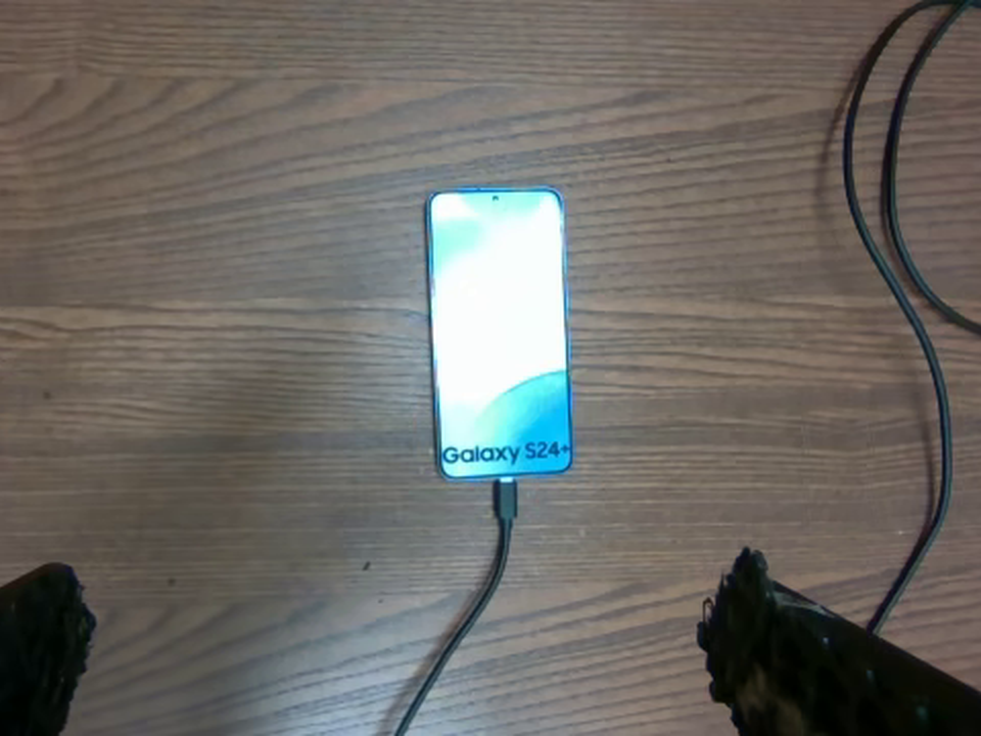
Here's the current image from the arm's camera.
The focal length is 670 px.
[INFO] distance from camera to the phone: 36 centimetres
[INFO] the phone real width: 7 centimetres
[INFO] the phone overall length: 16 centimetres
